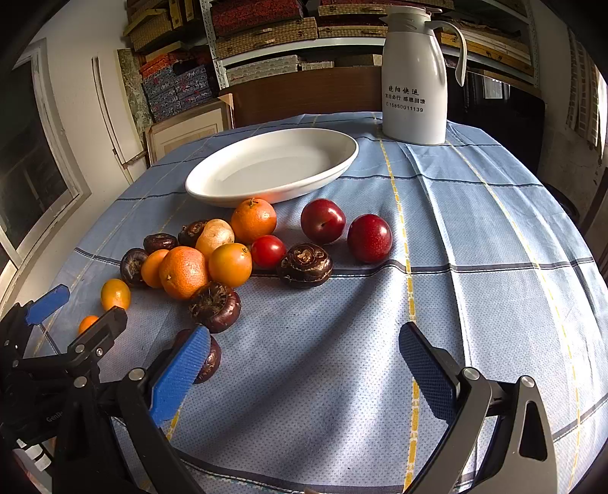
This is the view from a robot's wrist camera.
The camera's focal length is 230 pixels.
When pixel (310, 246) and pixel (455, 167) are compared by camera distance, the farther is pixel (455, 167).
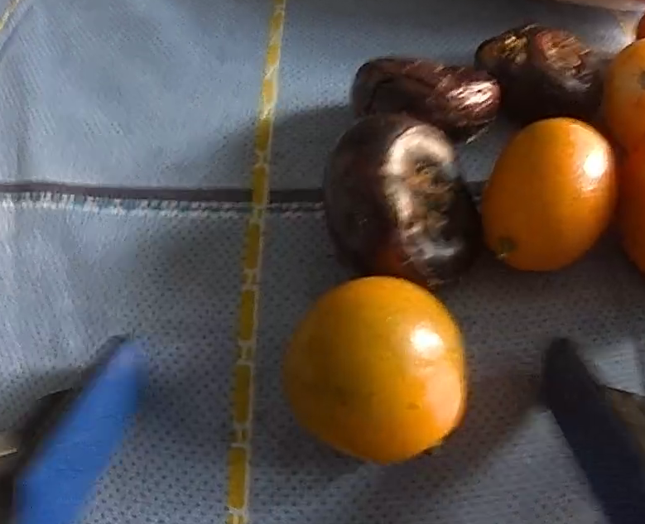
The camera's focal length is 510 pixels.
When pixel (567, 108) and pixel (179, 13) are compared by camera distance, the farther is pixel (179, 13).
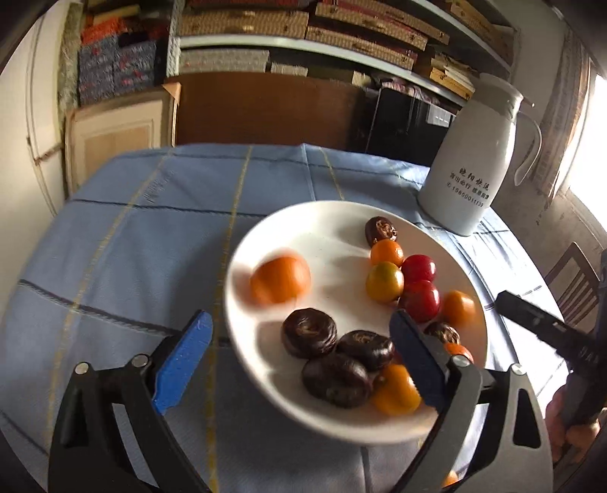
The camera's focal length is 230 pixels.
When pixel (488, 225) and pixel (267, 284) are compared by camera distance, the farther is pixel (488, 225).
